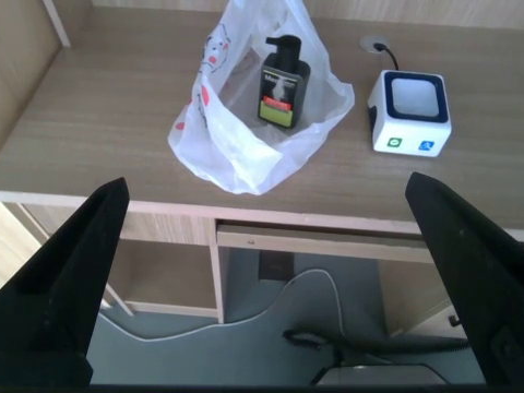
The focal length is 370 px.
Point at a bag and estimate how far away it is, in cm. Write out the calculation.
Position in the image: (234, 149)
Edge pixels: (202, 60), (326, 135)
Apparent size = sqrt((326 - 202)**2 + (135 - 60)**2) = 145 px
Actual size ~ 18.2 cm
Distance from the camera = focal length * actual size / apparent size = 370 * 18.2 / 145 = 46.4 cm
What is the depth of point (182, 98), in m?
0.589
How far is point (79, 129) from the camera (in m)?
0.548
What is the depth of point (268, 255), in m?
1.196
